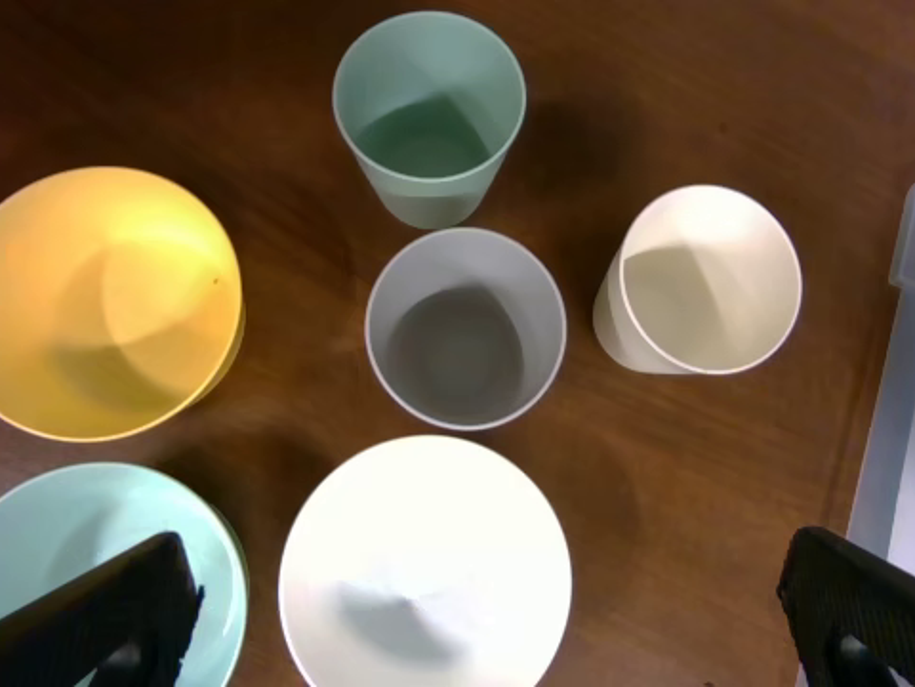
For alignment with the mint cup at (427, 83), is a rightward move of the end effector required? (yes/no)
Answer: no
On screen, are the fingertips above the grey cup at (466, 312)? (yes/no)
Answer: no
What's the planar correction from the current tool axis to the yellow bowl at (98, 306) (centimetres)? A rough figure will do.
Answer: left 19 centimetres and down 4 centimetres
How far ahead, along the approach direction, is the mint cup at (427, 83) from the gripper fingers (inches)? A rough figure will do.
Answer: 10 inches
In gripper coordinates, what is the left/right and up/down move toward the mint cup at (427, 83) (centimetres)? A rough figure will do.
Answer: left 3 centimetres and up 6 centimetres
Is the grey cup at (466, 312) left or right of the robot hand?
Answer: left
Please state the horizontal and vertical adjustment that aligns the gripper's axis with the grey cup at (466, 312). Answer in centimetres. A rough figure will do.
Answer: left 1 centimetre and down 5 centimetres
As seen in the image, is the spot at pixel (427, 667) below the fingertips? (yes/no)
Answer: yes
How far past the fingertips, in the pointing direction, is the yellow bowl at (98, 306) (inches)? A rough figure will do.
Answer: 8 inches
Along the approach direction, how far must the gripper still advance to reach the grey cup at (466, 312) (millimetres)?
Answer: 217 millimetres
